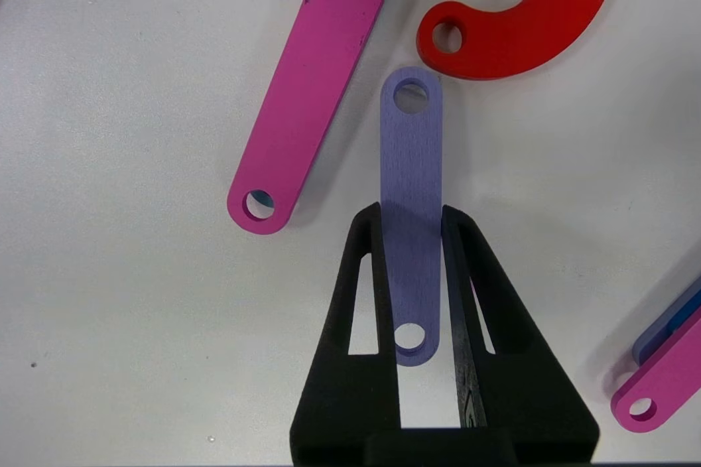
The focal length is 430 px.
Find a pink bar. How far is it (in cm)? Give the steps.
Location: (306, 113)
Edges: (266, 94), (330, 122)
Size in pixels = √((330 − 266)² + (122 − 94)²) = 70 px
Real size ≈ 2.0 cm
Distance from the camera = focal length × real size / size in pixels = 430 × 2.0 / 70 = 12.3 cm
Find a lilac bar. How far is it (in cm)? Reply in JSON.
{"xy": [410, 172], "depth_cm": 11.8}
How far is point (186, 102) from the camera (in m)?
0.132
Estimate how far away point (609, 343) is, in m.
0.155
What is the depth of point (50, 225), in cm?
14.2
